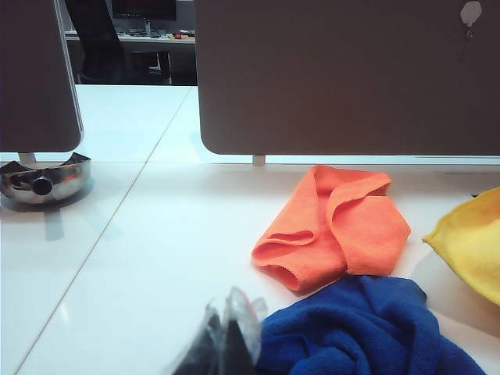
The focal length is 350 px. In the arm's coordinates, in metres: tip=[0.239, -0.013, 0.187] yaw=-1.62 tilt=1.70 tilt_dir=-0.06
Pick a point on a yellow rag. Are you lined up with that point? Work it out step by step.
Yellow rag: pixel (464, 238)
Going straight down, the gripper lands: below the picture
Offset right in the picture ≈ 0.214 m
Offset up in the picture ≈ 0.235 m
Picture right, in the arm's axes = (cos(yaw), sin(yaw)) = (cos(-1.62), sin(-1.62)) = (-0.049, -0.999)
Picture up, in the arm's axes = (-sin(yaw), cos(yaw)) = (0.999, -0.049)
Move = offset right * picture right + offset up * picture up = 0.214 * (-0.049, -0.999) + 0.235 * (0.999, -0.049) = (0.224, -0.225) m
New position = tip + move = (0.239, -0.013) + (0.224, -0.225) = (0.463, -0.238) m
Length of the move = sqrt(0.224^2 + (-0.225)^2) = 0.317 m
Lined up (within 0.02 m)? 0.317 >= 0.02, so no
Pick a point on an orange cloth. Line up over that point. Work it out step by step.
Orange cloth: pixel (339, 226)
Going straight down, the gripper lands: below the picture
Offset right in the picture ≈ 0.104 m
Offset up in the picture ≈ 0.290 m
Picture right, in the arm's axes = (cos(yaw), sin(yaw)) = (cos(-1.62), sin(-1.62)) = (-0.049, -0.999)
Picture up, in the arm's axes = (-sin(yaw), cos(yaw)) = (0.999, -0.049)
Move = offset right * picture right + offset up * picture up = 0.104 * (-0.049, -0.999) + 0.290 * (0.999, -0.049) = (0.285, -0.118) m
New position = tip + move = (0.239, -0.013) + (0.285, -0.118) = (0.524, -0.131) m
Length of the move = sqrt(0.285^2 + (-0.118)^2) = 0.308 m
Lined up already (within 0.02 m)? 0.308 >= 0.02, so no
